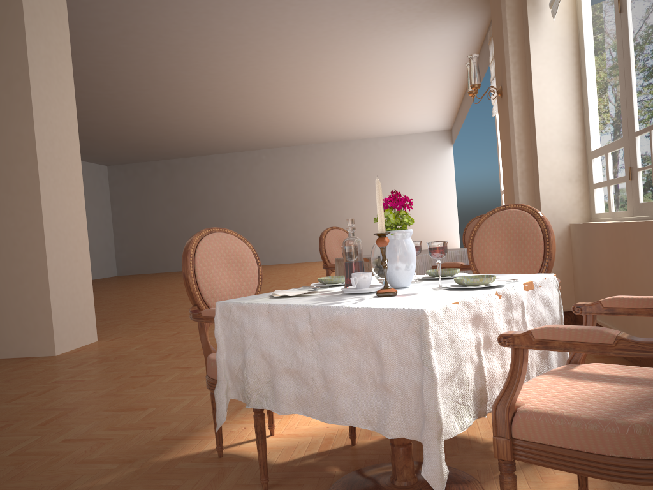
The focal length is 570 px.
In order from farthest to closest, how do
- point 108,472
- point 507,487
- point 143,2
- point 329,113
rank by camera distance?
1. point 329,113
2. point 143,2
3. point 108,472
4. point 507,487

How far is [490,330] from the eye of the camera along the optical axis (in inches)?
57.3

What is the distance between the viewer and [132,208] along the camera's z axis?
66.9ft

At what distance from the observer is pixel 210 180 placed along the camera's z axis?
1990 centimetres

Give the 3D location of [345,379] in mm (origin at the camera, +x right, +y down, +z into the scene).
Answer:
(47, 321, 1419)

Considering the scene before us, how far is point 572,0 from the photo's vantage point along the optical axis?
4.21 m

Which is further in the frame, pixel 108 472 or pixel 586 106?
pixel 586 106

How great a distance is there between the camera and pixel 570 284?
4.30m

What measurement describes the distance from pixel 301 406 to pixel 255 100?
38.9ft

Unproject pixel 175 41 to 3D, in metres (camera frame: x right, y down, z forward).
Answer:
(-2.31, -3.22, 8.64)

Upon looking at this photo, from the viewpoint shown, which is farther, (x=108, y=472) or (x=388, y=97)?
(x=388, y=97)

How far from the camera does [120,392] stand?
3.46 metres

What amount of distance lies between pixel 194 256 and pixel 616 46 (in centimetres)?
293

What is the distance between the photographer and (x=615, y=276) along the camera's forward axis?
11.1 ft

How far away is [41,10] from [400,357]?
5.27m

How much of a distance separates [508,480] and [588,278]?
9.71ft

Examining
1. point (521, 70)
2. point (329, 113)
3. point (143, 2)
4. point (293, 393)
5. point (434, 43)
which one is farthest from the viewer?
point (329, 113)

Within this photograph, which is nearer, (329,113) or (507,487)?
(507,487)

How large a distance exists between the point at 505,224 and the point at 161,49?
795 centimetres

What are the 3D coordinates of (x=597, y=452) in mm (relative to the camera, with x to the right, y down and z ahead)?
(561, 416, 1172)

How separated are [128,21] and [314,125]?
28.4ft

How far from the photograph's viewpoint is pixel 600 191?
4.01m

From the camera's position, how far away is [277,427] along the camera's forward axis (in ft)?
8.50
